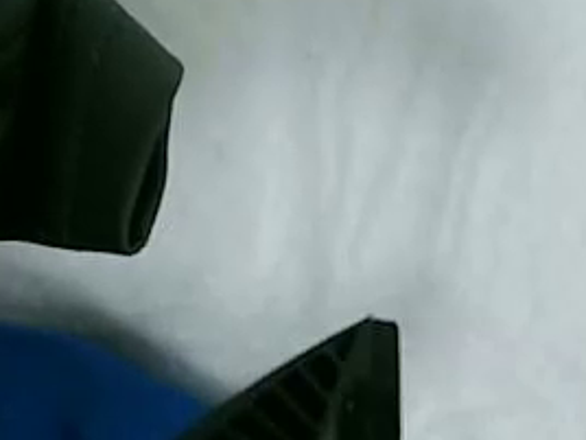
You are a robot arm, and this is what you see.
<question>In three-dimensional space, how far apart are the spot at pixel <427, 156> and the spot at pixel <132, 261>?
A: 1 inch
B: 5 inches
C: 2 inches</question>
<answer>C</answer>
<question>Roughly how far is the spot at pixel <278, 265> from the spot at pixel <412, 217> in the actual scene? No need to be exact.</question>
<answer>1 inch.</answer>
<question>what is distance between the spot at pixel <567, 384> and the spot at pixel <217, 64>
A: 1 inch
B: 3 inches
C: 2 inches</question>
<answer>B</answer>
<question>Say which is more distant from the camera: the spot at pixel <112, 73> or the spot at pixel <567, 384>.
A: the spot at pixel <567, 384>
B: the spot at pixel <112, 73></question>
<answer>A</answer>
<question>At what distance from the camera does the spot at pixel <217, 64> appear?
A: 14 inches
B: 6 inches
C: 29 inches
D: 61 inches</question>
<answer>B</answer>
